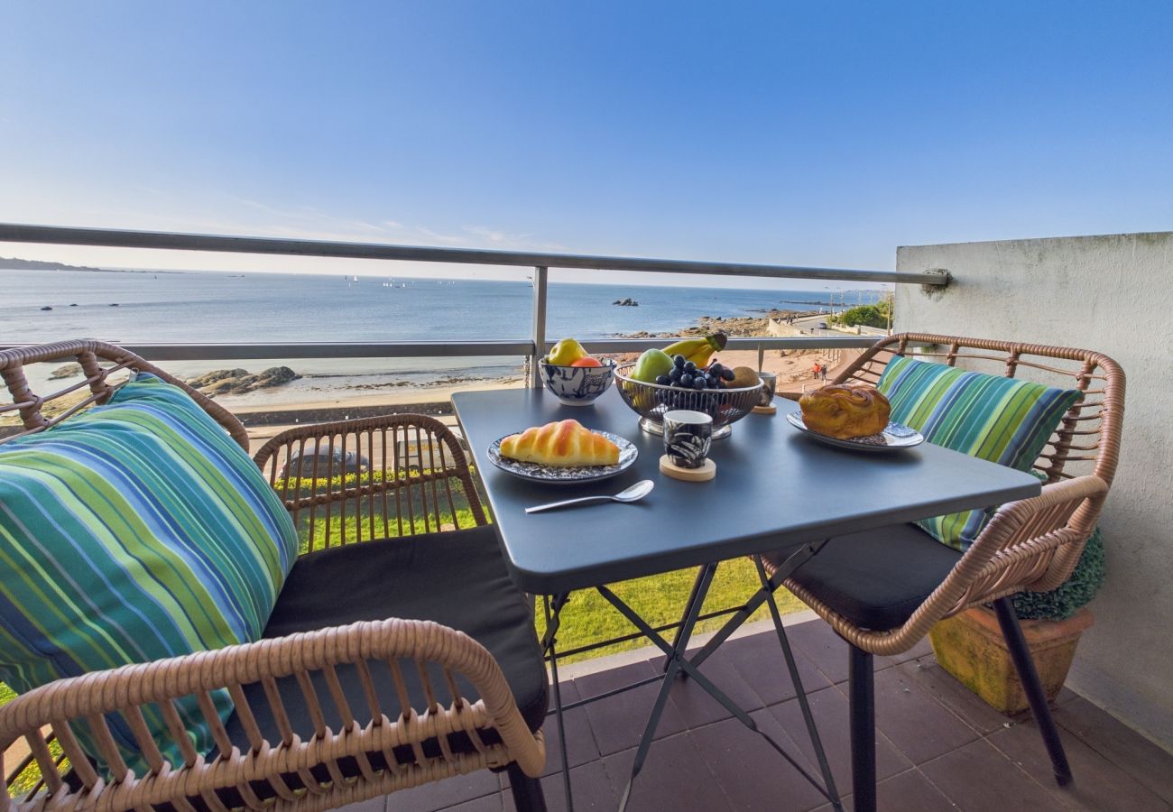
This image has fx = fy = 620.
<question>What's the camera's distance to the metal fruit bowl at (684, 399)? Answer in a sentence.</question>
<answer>It's roughly 96.8 cm from the lens.</answer>
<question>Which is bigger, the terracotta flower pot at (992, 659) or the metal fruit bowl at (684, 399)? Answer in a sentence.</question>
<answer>That's the terracotta flower pot.</answer>
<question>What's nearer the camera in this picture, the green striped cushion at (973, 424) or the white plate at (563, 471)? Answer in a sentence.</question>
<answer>That would be the white plate.</answer>
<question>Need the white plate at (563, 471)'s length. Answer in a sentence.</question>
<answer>My estimate is 19.2 cm.</answer>
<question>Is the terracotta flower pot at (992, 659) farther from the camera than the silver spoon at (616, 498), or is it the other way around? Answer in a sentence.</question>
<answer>That's the terracotta flower pot.</answer>
